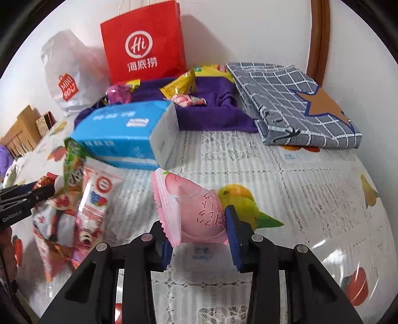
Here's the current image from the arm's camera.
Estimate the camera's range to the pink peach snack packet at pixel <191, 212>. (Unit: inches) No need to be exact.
Roughly 4 inches.
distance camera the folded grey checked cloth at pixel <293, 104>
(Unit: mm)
257 millimetres or so.
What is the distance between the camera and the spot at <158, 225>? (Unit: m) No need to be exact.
Close to 0.09 metres.
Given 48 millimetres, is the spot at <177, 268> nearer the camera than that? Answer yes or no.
No
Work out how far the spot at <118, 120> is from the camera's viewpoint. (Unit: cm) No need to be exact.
Around 16 centimetres.
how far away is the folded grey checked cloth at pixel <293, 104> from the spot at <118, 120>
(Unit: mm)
318 millimetres or so.
